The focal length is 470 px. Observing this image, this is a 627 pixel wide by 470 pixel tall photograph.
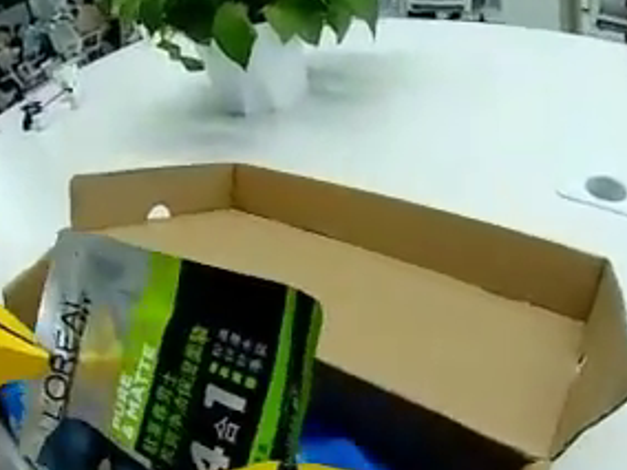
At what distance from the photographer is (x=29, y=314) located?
0.842ft

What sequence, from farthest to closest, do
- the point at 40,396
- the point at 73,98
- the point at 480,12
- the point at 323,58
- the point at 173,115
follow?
1. the point at 480,12
2. the point at 73,98
3. the point at 323,58
4. the point at 173,115
5. the point at 40,396

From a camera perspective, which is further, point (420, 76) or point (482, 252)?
point (420, 76)

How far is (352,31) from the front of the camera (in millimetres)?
960

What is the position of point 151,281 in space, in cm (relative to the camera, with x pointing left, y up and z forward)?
(6.0, -1.7, 16.5)

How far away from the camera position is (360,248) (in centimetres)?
32.6

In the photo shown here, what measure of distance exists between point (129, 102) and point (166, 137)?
30.0 centimetres

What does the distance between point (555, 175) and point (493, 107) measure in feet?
0.559

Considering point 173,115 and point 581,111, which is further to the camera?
point 173,115

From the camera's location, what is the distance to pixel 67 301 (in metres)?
0.184

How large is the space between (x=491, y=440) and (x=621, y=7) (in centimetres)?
298.0

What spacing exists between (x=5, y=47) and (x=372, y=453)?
640.7 centimetres

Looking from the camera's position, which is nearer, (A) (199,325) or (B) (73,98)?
(A) (199,325)

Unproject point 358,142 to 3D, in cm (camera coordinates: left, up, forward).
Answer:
(-5.0, 10.2, 50.2)

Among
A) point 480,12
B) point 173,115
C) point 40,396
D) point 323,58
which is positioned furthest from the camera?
point 480,12

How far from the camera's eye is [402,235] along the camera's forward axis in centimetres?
30.6

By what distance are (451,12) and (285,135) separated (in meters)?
2.934

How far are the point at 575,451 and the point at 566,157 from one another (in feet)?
1.012

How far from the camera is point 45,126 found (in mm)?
915

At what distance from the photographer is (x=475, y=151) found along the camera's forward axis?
17.56 inches

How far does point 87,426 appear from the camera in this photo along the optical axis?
16.2 cm

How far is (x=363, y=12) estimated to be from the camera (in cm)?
53.1

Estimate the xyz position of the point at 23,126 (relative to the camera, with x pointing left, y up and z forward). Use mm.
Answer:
(700, 275, 954)
